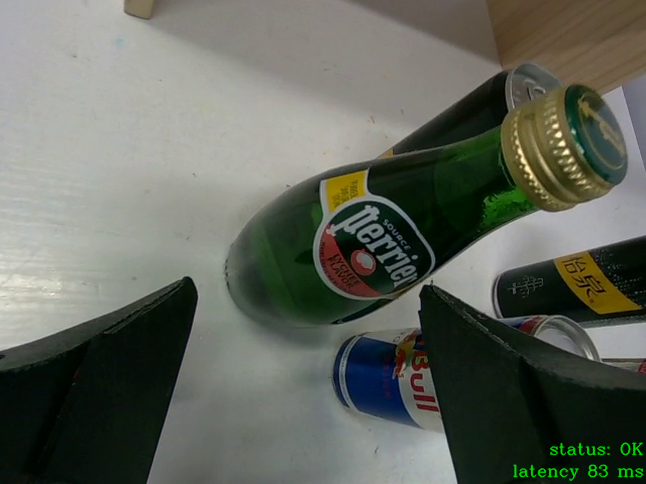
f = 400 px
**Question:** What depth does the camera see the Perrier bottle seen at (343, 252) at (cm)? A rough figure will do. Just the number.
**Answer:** 14

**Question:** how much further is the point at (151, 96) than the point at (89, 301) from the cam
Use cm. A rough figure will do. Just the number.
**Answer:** 4

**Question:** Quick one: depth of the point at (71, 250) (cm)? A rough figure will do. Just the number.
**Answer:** 19

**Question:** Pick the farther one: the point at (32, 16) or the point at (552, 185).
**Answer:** point at (32, 16)

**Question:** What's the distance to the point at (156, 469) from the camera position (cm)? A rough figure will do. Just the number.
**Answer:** 19

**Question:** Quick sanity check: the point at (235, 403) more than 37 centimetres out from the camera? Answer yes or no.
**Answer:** no

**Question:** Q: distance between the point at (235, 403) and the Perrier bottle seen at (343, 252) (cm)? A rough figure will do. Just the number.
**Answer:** 13

